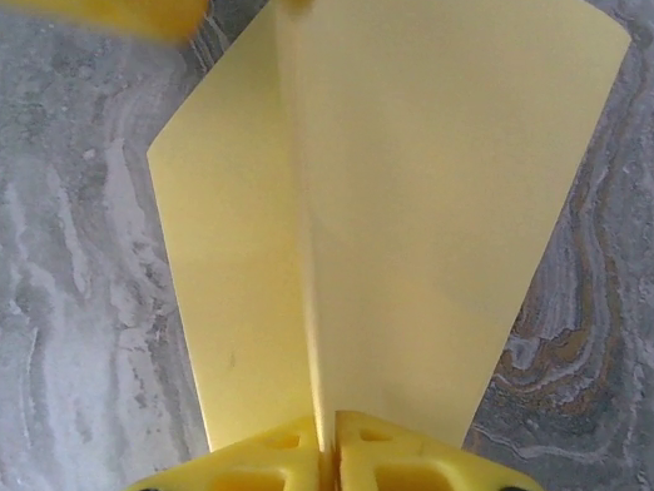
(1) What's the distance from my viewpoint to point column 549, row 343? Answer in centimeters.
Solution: 11.4 cm
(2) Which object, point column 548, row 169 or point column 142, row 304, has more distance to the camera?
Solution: point column 548, row 169
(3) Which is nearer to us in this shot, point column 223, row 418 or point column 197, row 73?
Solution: point column 223, row 418
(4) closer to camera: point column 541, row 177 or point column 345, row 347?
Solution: point column 345, row 347
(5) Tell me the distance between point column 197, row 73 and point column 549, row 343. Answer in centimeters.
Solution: 11.2 cm
